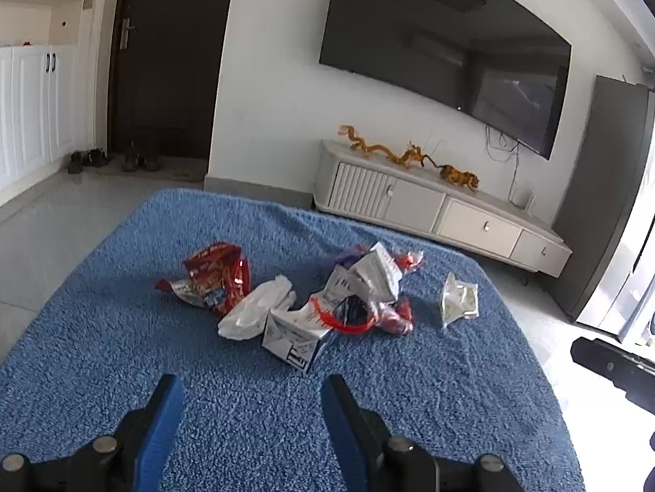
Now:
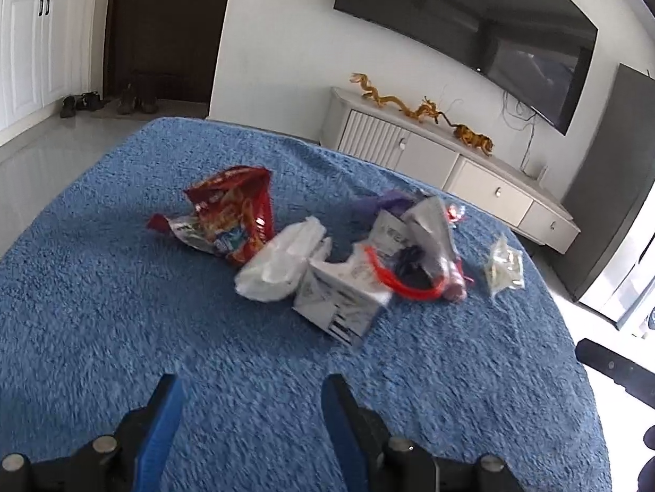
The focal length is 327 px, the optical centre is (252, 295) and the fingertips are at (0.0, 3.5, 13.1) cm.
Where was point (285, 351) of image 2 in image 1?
[255, 375]
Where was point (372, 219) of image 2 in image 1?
[329, 274]
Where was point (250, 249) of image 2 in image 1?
[230, 303]
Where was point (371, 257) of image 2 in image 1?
[316, 306]
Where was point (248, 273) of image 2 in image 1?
[227, 320]
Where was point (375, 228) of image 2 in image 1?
[330, 281]
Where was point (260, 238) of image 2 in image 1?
[239, 294]
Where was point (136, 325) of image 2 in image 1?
[149, 357]
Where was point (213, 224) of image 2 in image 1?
[203, 285]
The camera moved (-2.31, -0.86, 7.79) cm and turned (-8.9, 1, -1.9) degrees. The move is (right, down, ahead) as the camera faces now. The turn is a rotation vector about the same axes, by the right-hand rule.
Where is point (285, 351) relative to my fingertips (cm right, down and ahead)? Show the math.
Same point in image 1: (255, 375)
Lens distortion: small
Corrected for the turn = (255, 375) rotated by (8.9, -1, 1.9) degrees = (248, 323)
Disparity in x = 248 - 285 = -37 px
Pixels from centre = 248 - 252 = -4 px
Depth = (focal length * move right - pixels from centre * move ahead) / disparity = (327 * (-2.31) - (-4) * 7.79) / (-37) = (-755.37 - (-31.16)) / (-37) = -724.21 / (-37) = 19.6 cm
Right of the camera = (x - centre x) * depth / focal length = (285 - 252) * 19.6 / 327 = 2.0 cm
Down from the camera = (y - centre y) * depth / focal length = (351 - 295) * 19.6 / 327 = 3.4 cm
Offset = (right, down, depth) - fingertips = (2.0, 3.4, 19.6) - (0.0, 3.5, 13.1) = (2.0, -0.1, 6.5) cm
Between the fingers? no
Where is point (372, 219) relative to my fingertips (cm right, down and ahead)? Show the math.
Same point in image 1: (329, 274)
Lens distortion: too large to triangulate
Estimated depth ~ 27.2 cm
Right of the camera ~ 10.6 cm
Down from the camera ~ -6.7 cm
Offset = (right, down, depth) - fingertips = (10.6, -6.7, 27.2) - (0.0, 3.5, 13.1) = (10.6, -10.2, 14.1) cm
Between the fingers? no
